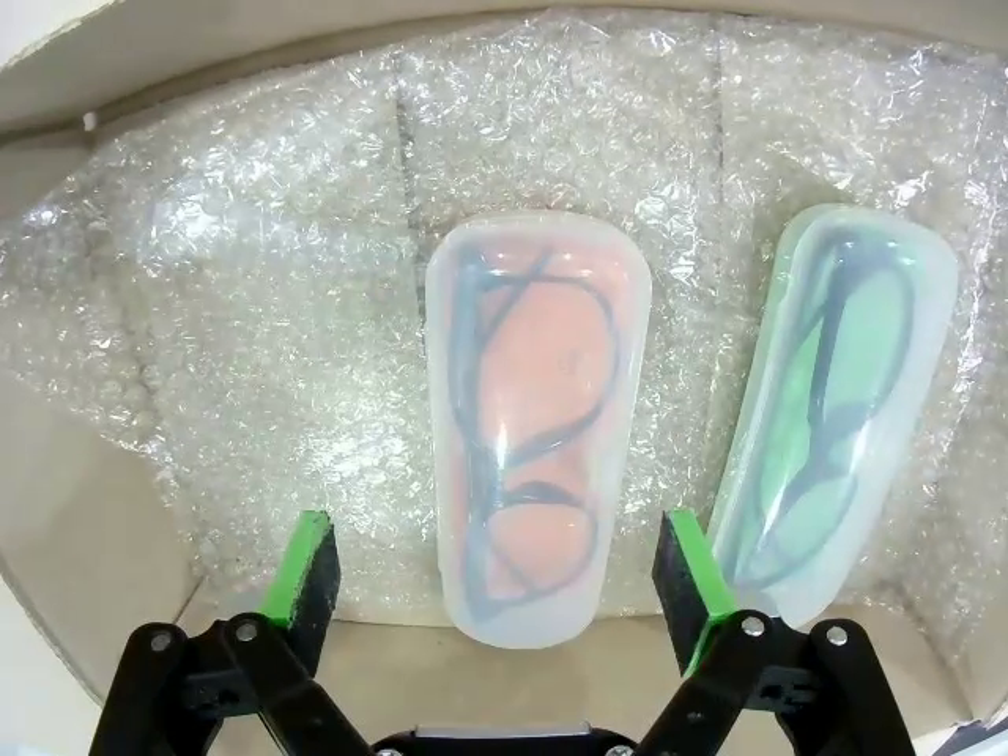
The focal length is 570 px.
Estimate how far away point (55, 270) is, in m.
0.15
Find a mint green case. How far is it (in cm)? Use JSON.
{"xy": [826, 410], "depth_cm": 16.2}
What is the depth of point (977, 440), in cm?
16.8
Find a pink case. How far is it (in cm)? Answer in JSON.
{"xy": [536, 457], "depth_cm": 18.4}
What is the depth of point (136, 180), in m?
0.15
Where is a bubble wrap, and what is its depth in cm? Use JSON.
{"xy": [266, 315], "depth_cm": 18.2}
